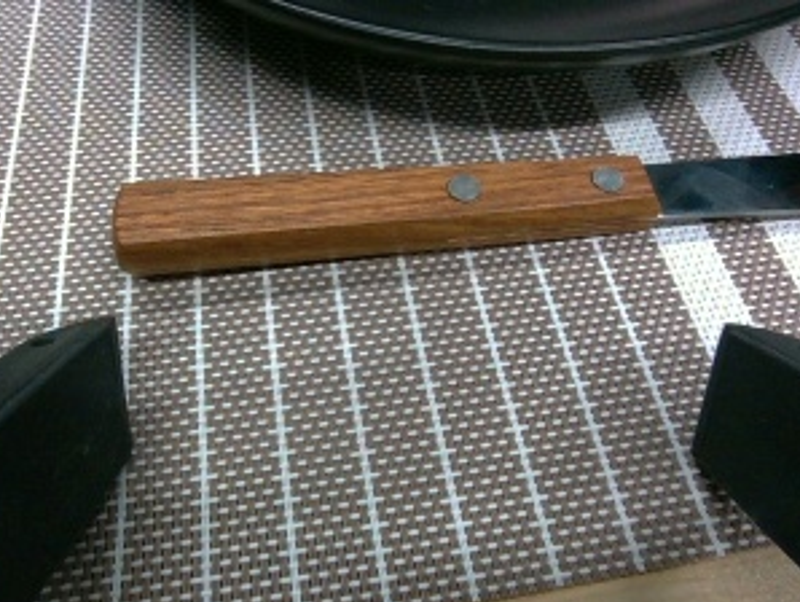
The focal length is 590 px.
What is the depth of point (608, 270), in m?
0.11
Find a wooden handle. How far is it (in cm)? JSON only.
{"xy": [191, 224], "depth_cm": 9.8}
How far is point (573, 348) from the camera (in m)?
0.10
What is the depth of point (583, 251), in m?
0.11
